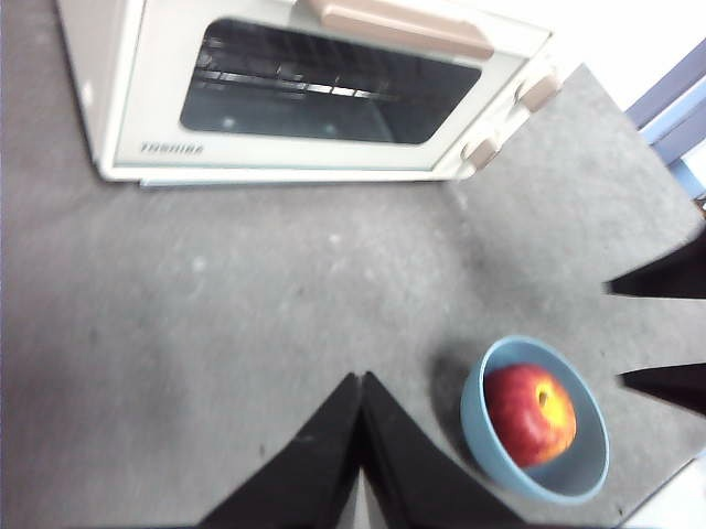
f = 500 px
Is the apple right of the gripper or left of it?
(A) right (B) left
(A)
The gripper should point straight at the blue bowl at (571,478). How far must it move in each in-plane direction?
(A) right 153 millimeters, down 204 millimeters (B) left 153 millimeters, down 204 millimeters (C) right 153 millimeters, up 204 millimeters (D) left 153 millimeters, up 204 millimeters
(A)
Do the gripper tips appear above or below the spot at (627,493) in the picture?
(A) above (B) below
(A)
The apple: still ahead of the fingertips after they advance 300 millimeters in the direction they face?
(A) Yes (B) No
(B)
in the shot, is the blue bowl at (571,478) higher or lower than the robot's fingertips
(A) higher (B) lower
(B)
